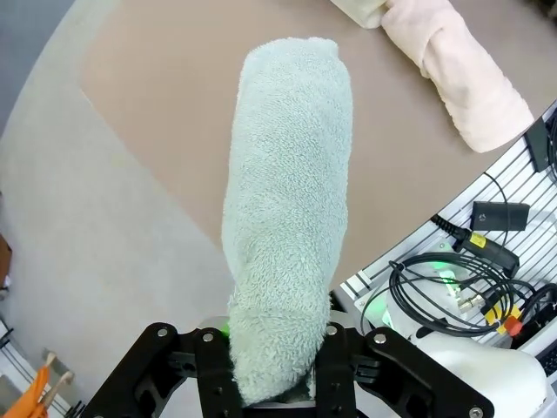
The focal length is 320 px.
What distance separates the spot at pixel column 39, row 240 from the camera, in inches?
68.8 inches
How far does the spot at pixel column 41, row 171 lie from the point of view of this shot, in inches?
61.7 inches
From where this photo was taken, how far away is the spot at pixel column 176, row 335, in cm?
10.4 centimetres
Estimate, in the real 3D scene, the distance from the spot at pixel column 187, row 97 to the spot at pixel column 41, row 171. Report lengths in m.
1.755 metres
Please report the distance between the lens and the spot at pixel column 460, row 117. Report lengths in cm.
34.7 centimetres
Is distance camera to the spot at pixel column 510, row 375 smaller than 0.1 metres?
no
